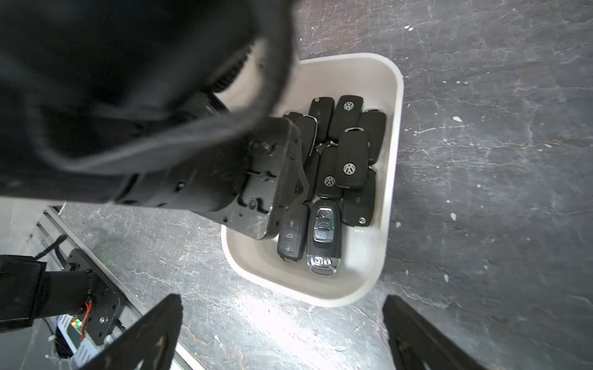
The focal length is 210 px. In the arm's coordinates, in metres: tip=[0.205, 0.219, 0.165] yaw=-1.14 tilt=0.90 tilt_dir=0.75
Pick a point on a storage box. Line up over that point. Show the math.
Storage box: pixel (365, 75)
Going straight down, the gripper lands at: (329, 289)
Offset right in the image ≈ 0.058 m
Offset up in the image ≈ 0.218 m
Image right, in the arm's axes = (cos(yaw), sin(yaw)) = (cos(-1.14), sin(-1.14)) = (0.418, -0.909)
Image up, in the arm's axes = (-sin(yaw), cos(yaw)) = (0.909, 0.418)
Move = offset right · image right + offset up · image up = 0.058 · (0.418, -0.909) + 0.218 · (0.909, 0.418) = (0.222, 0.038) m
New position = tip + move = (0.205, 0.219) + (0.222, 0.038) = (0.427, 0.257) m
Length of the move = √(0.222² + 0.038²) = 0.225 m
Lined up before the move (within 0.02 m)? 0.225 ≥ 0.02, so no
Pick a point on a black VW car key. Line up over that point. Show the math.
Black VW car key: pixel (353, 148)
Going straight down, the gripper lands at: (329, 289)
Offset right in the image ≈ 0.035 m
Offset up in the image ≈ 0.136 m
Image right, in the arm's axes = (cos(yaw), sin(yaw)) = (cos(-1.14), sin(-1.14)) = (0.418, -0.909)
Image up, in the arm's axes = (-sin(yaw), cos(yaw)) = (0.909, 0.418)
Move = offset right · image right + offset up · image up = 0.035 · (0.418, -0.909) + 0.136 · (0.909, 0.418) = (0.138, 0.025) m
New position = tip + move = (0.205, 0.219) + (0.138, 0.025) = (0.343, 0.244) m
Length of the move = √(0.138² + 0.025²) = 0.140 m
Lined up before the move (within 0.02 m)? 0.140 ≥ 0.02, so no
